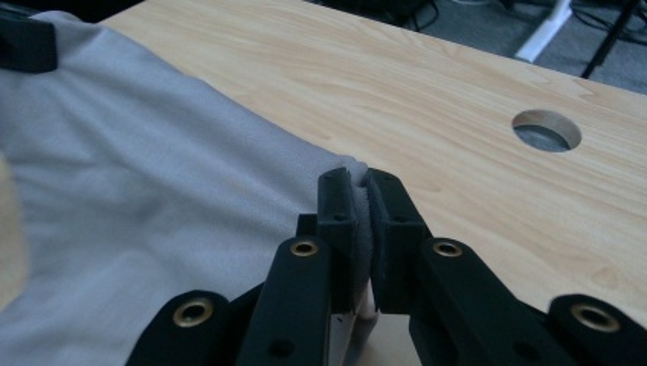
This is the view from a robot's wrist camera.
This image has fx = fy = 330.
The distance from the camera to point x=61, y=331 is 17.6 centimeters.
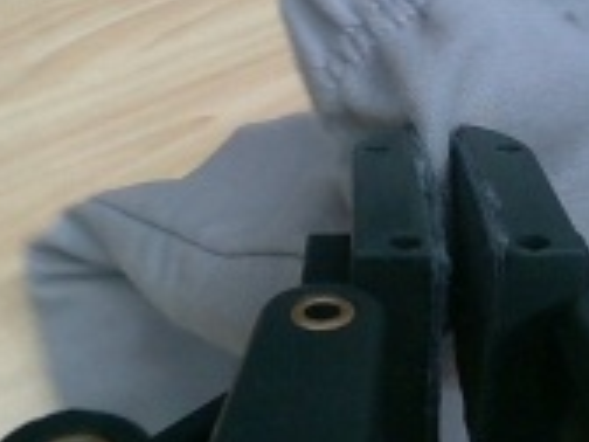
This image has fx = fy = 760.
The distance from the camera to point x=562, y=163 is 11.5 centimeters.
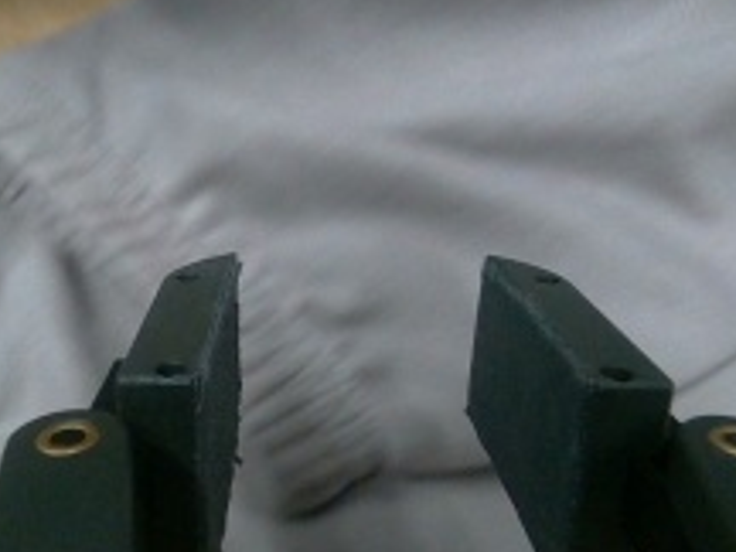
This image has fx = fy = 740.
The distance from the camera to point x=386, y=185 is 15.4 centimeters.
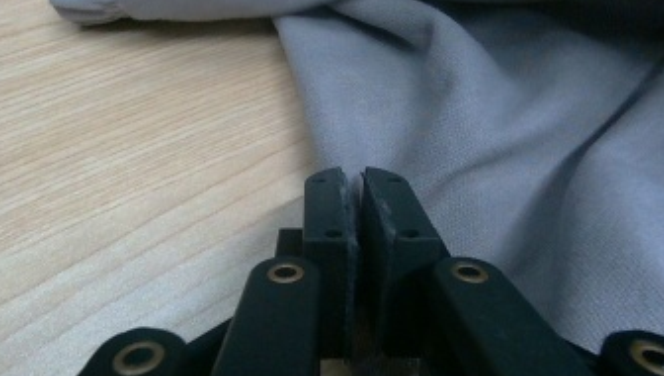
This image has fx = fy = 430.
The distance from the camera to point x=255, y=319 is 6.0 centimeters.
